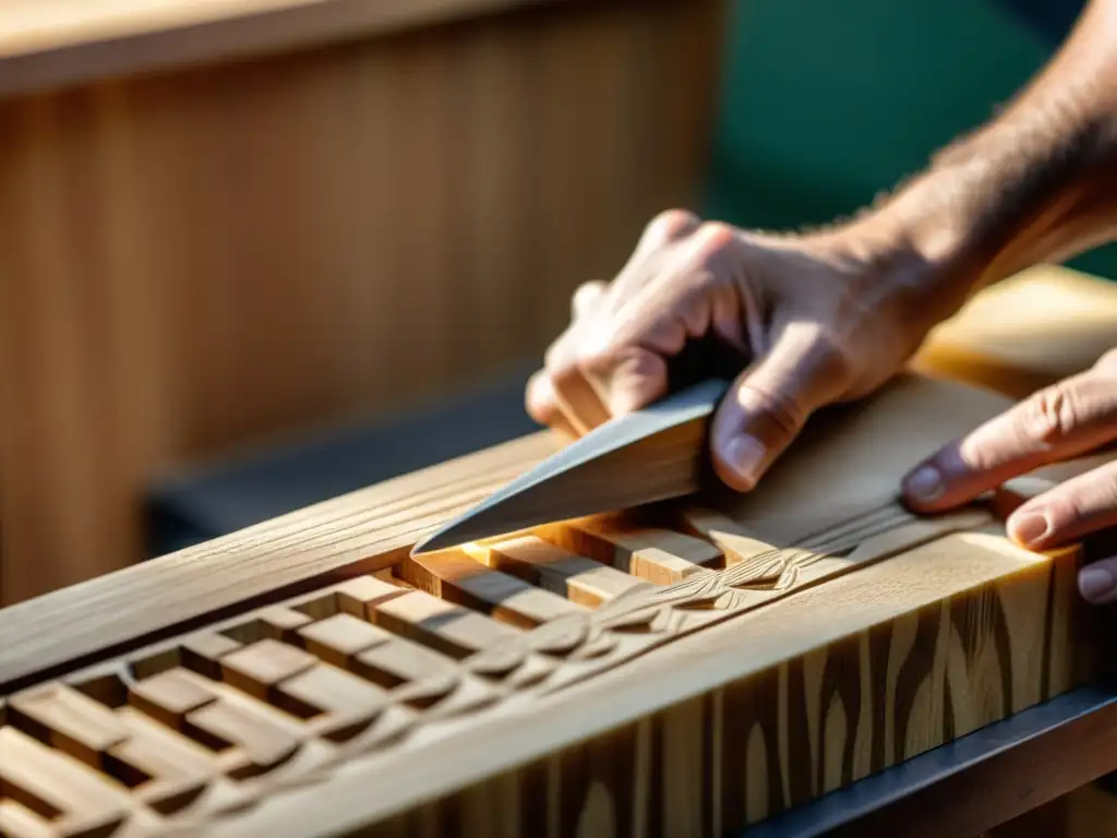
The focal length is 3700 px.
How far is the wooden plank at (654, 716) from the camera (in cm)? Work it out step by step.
Opposite edges: (305, 837), (1071, 550)
Actual size ≈ 24.1 cm
Apparent size = sqrt((1071 - 305)^2 + (837 - 550)^2) = 818 px
Depth = focal length * actual size / apparent size = 3700 * 24.1 / 818 = 109.0 cm
